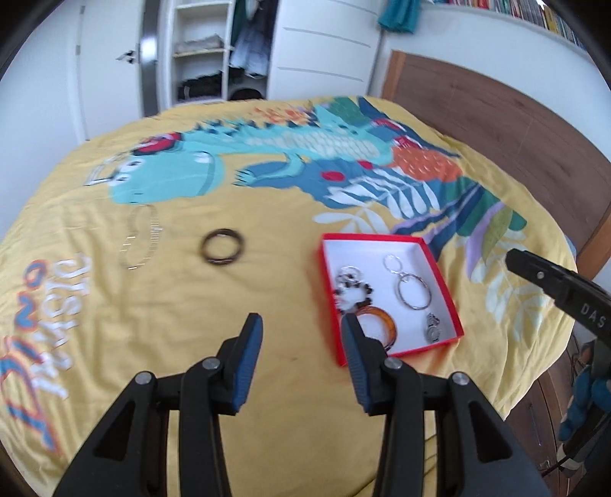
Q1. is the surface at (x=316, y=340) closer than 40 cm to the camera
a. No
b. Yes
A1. b

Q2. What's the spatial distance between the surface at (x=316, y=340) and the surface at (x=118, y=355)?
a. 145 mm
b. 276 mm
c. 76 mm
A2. b

